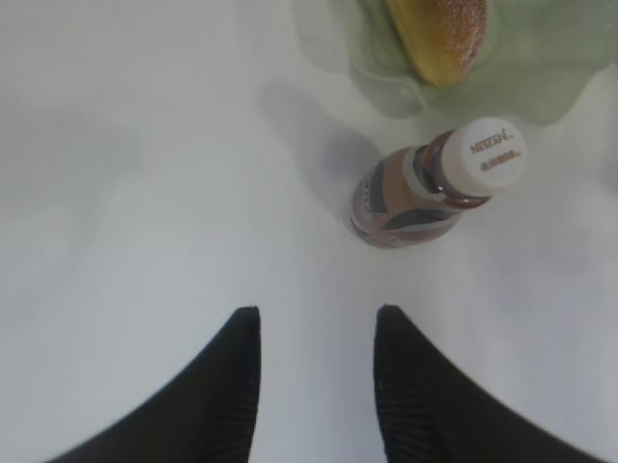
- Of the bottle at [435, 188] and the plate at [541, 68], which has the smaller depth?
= bottle
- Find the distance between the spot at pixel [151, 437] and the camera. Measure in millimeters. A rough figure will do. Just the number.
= 67
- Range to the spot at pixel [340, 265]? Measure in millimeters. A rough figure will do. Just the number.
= 351
